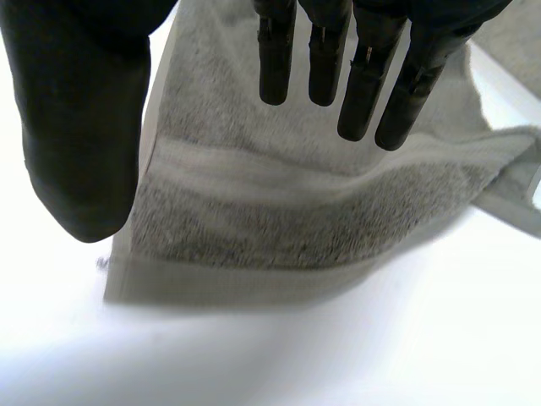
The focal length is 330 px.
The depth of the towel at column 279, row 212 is 19.3 centimeters.
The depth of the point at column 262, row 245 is 17.7 centimeters.
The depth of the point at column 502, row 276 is 23.1 centimeters.
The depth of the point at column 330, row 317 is 16.5 centimeters.
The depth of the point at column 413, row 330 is 17.7 centimeters.
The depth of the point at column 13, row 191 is 15.5 centimeters.
